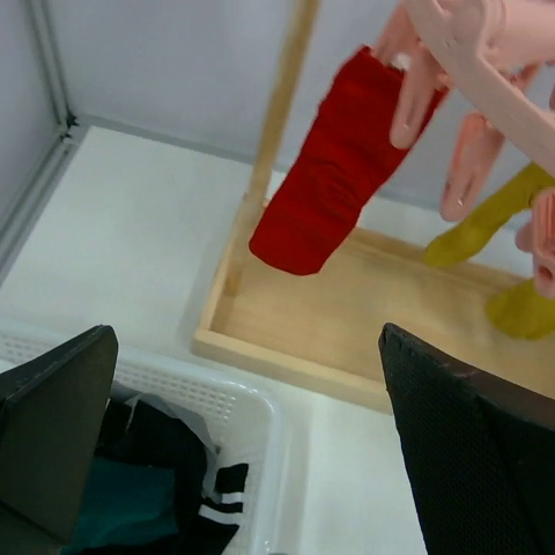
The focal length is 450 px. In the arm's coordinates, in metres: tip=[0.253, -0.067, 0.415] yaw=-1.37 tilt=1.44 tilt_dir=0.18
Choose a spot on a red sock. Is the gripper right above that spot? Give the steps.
Red sock: pixel (339, 175)
Where the gripper would land: (189, 489)
Offset right in the image: about 0.097 m
Offset up in the image: about 0.208 m
Image right, in the arm's axes = (cos(yaw), sin(yaw)) = (cos(-1.37), sin(-1.37)) = (0.199, -0.980)
Image up, in the arm's axes = (-sin(yaw), cos(yaw)) = (0.980, 0.199)
Move = offset right * image right + offset up * image up = 0.097 * (0.199, -0.980) + 0.208 * (0.980, 0.199) = (0.223, -0.054) m
Target = tip + move = (0.253, -0.067) + (0.223, -0.054) = (0.476, -0.121) m
Distance to move = sqrt(0.223^2 + (-0.054)^2) = 0.229 m
Lined up (within 0.02 m)? 0.229 >= 0.02, so no
